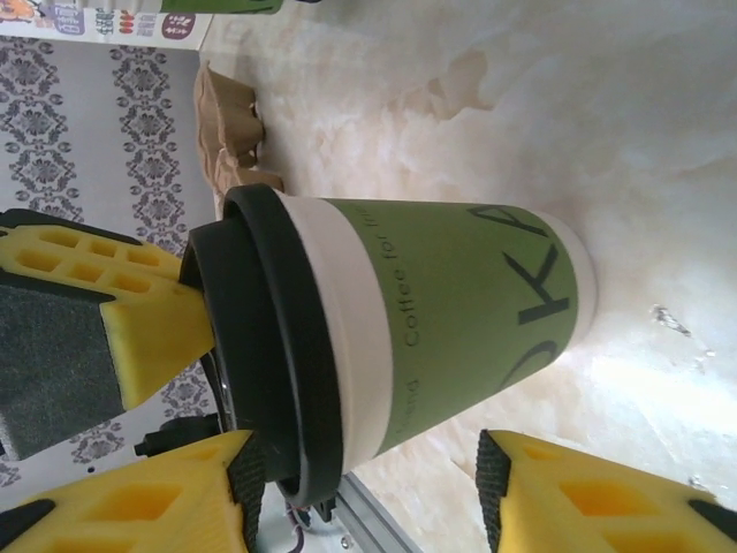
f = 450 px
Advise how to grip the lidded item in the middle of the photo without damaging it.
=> Grip it gently around its sides so that it isn't crushed and its lid doesn't pop off.
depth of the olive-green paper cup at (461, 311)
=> 11.6cm
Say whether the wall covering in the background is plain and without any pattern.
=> No, it has a dark ornamental pattern on a pale background.
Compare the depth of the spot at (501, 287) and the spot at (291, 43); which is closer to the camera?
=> the spot at (501, 287)
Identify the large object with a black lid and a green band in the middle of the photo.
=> It is a takeaway coffee cup.
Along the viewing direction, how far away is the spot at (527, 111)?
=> 17.4cm
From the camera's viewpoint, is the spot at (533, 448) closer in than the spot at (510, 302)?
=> yes
